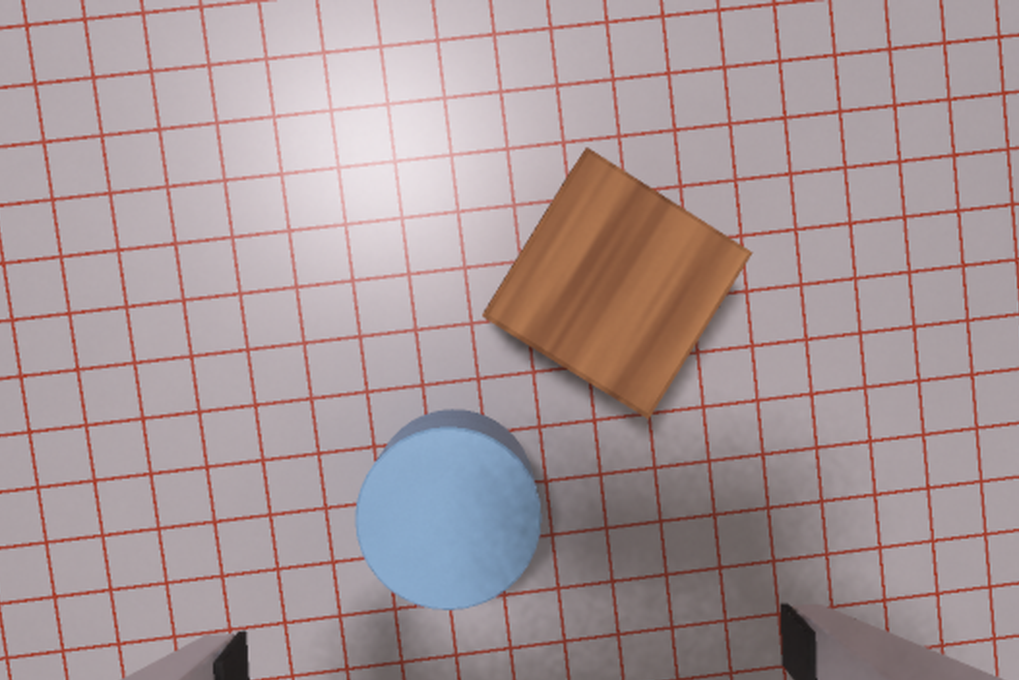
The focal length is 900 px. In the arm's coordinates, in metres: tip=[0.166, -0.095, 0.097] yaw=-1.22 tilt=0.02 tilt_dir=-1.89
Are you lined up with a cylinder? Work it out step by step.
Cylinder: pixel (450, 510)
Where the gripper would land: (506, 522)
Error right in the picture ≈ -0.016 m
Error up in the picture ≈ 0.004 m
Picture right, in the arm's axes = (cos(yaw), sin(yaw)) = (cos(-1.22), sin(-1.22)) = (0.344, -0.939)
Picture up, in the arm's axes = (-sin(yaw), cos(yaw)) = (0.939, 0.344)
Move = error right · picture right + error up · picture up = -0.016 · (0.344, -0.939) + 0.004 · (0.939, 0.344) = (-0.002, 0.016) m
Target = tip + move = (0.166, -0.095) + (-0.002, 0.016) = (0.164, -0.079) m
Length of the move = √((-0.002)² + 0.016²) = 0.016 m
Lined up (within 0.02 m)? 0.016 < 0.02, so yes
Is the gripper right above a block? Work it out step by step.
Block: pixel (617, 283)
Where the gripper would land: (506, 522)
Error right in the picture ≈ 0.032 m
Error up in the picture ≈ 0.064 m
Picture right, in the arm's axes = (cos(yaw), sin(yaw)) = (cos(-1.22), sin(-1.22)) = (0.344, -0.939)
Picture up, in the arm's axes = (-sin(yaw), cos(yaw)) = (0.939, 0.344)
Move = error right · picture right + error up · picture up = 0.032 · (0.344, -0.939) + 0.064 · (0.939, 0.344) = (0.071, -0.008) m
Target = tip + move = (0.166, -0.095) + (0.071, -0.008) = (0.237, -0.103) m
Length of the move = √(0.071² + (-0.008)²) = 0.071 m
Lined up (within 0.02 m)? 0.071 ≥ 0.02, so no
